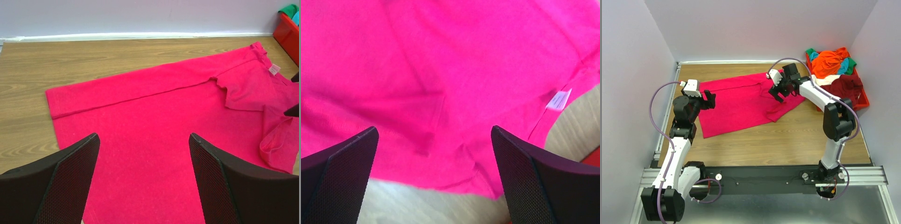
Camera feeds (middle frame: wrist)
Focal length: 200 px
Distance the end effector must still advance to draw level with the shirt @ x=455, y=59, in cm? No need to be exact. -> 9 centimetres
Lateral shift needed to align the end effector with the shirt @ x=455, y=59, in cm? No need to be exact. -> right: 2 centimetres
